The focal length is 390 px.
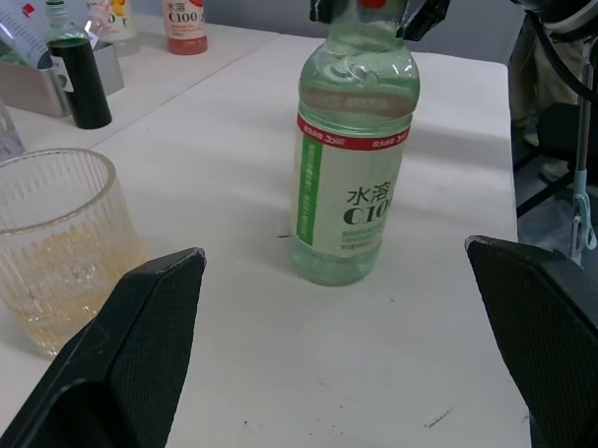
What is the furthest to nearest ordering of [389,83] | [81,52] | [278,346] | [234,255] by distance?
[81,52] → [234,255] → [278,346] → [389,83]

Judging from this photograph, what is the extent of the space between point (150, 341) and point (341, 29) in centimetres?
16.1

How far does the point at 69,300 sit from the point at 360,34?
0.588ft

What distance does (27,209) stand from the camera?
7.66 inches

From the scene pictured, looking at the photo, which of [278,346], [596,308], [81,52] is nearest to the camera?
[596,308]

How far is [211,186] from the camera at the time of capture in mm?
333

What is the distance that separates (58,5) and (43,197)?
0.257 m

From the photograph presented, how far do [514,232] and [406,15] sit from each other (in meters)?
0.209

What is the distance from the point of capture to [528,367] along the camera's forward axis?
75 millimetres

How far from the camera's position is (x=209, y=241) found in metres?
0.280

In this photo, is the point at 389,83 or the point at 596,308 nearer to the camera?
the point at 596,308

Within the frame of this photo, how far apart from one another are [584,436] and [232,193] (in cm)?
28.9

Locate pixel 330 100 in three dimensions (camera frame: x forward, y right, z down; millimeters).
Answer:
(183, 14, -58)

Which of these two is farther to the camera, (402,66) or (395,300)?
(395,300)

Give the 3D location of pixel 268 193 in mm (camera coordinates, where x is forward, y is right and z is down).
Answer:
(327, -26, -25)

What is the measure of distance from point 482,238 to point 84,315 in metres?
0.180

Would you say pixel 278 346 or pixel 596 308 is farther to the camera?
pixel 278 346

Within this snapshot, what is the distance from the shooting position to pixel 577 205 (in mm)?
1042

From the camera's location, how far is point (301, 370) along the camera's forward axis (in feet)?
0.677

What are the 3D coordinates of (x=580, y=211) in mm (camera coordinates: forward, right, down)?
(1039, 759, -34)

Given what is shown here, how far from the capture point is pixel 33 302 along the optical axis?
0.570ft

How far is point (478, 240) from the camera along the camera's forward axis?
9.5cm

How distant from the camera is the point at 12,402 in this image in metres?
0.189
